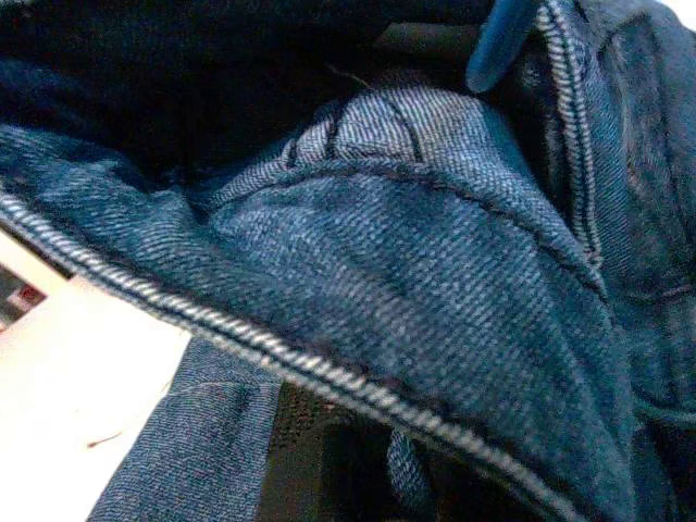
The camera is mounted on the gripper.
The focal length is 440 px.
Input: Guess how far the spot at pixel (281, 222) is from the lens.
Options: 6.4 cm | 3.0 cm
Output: 6.4 cm
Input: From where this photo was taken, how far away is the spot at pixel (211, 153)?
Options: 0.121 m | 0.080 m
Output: 0.080 m
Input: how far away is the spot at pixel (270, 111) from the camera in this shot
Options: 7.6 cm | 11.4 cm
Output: 7.6 cm
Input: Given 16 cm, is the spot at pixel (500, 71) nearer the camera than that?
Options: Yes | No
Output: Yes
